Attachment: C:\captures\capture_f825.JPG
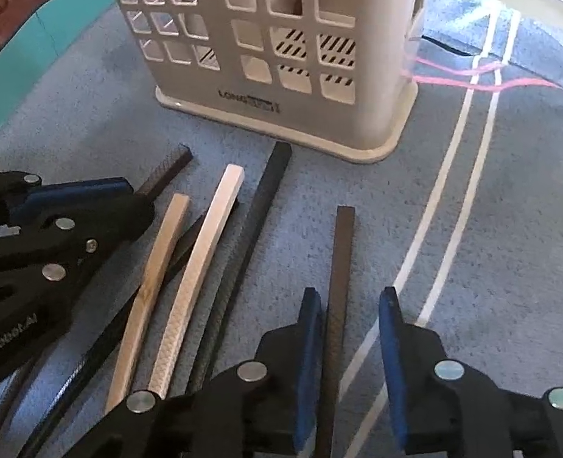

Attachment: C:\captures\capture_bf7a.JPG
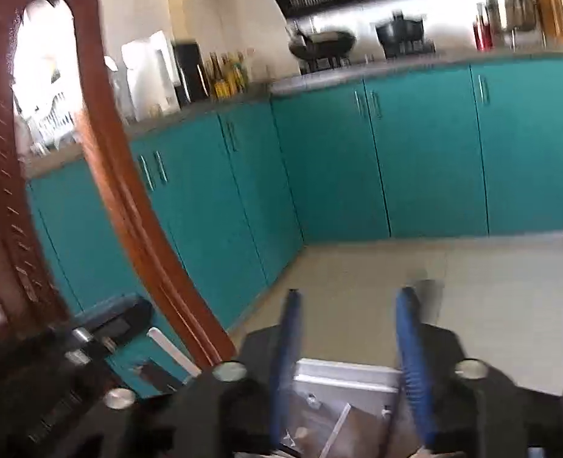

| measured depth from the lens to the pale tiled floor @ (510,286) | 1.114m. |
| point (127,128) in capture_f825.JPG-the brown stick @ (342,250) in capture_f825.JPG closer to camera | The brown stick @ (342,250) in capture_f825.JPG. |
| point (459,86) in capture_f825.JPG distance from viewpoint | 0.166m. |
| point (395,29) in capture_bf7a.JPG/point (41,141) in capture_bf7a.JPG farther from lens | Point (395,29) in capture_bf7a.JPG. |
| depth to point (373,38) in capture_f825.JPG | 0.103m. |
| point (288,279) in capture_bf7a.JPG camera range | 1.609m. |
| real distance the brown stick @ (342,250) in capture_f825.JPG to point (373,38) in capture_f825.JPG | 0.075m. |
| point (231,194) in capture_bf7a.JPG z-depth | 1.309m. |
